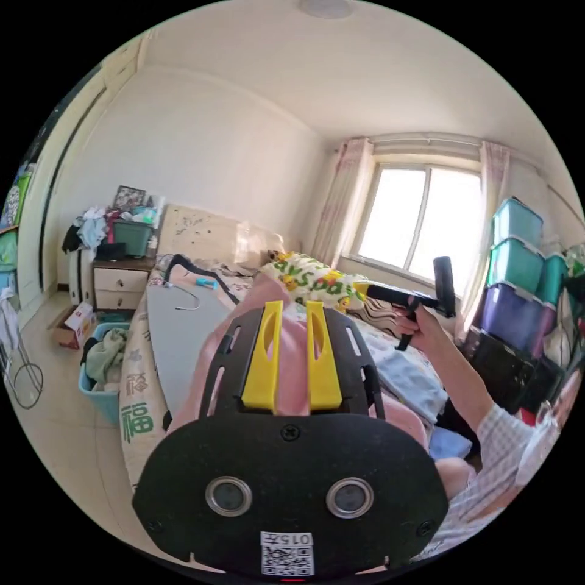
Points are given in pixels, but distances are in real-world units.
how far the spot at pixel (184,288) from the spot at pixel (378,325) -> ~1.95 m.
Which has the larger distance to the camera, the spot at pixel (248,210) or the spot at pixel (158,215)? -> The spot at pixel (248,210).
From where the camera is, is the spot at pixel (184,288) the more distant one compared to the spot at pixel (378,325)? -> Nope.
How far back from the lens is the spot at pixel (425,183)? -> ~1.78 m.
